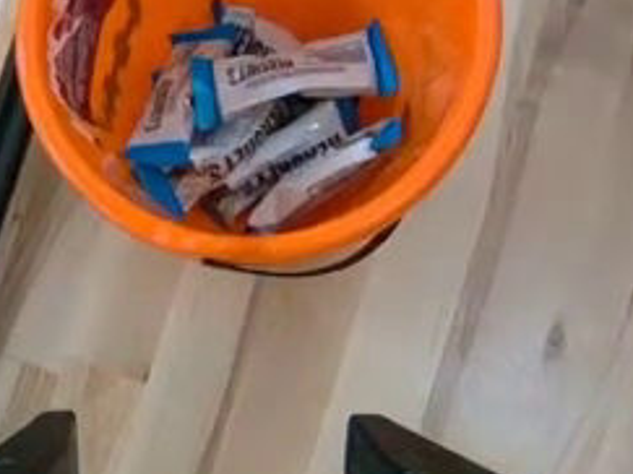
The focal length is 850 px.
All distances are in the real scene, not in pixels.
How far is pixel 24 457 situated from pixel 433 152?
23.2 centimetres

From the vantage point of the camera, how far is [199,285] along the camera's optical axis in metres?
0.42

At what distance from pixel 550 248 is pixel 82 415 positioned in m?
0.24

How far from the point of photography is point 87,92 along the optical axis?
0.35 meters

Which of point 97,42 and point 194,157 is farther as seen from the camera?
point 194,157

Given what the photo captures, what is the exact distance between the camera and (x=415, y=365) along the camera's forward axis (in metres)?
0.42

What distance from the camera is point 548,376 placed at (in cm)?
42.7

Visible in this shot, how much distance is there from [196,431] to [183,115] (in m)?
0.15

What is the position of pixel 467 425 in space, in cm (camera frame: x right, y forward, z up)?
(7.0, 42.1, -9.1)

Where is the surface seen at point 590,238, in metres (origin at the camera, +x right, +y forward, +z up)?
(0.127, 0.439, -0.002)

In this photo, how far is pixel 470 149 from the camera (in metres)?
0.44

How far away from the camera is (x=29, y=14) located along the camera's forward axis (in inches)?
11.73

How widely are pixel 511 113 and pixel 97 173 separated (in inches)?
9.03

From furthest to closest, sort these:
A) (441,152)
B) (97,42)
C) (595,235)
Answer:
1. (595,235)
2. (97,42)
3. (441,152)

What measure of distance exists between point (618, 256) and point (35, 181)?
288 millimetres

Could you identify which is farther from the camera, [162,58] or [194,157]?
[162,58]

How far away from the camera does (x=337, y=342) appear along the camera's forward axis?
16.62 inches

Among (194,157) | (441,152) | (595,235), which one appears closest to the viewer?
(441,152)

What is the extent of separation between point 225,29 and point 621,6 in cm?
19.4

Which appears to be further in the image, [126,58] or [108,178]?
[126,58]

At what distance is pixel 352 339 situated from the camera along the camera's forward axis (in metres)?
0.42

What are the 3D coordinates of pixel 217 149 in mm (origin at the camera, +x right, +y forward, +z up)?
(-45, 380, 39)

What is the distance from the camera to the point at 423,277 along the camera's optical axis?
43.0cm
